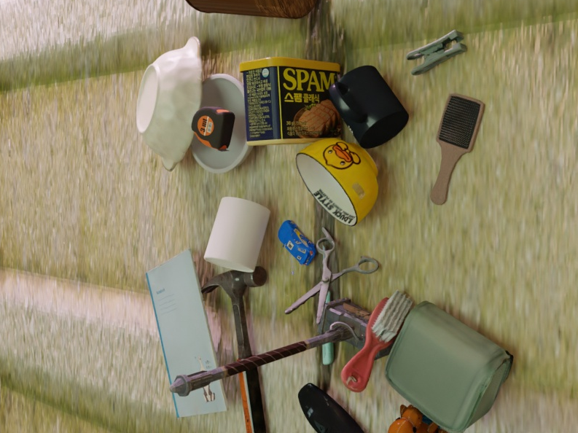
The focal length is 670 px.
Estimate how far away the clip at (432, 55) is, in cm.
80.6
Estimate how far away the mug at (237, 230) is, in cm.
98.2
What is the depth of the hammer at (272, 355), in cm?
75.6
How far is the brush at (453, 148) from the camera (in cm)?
79.9
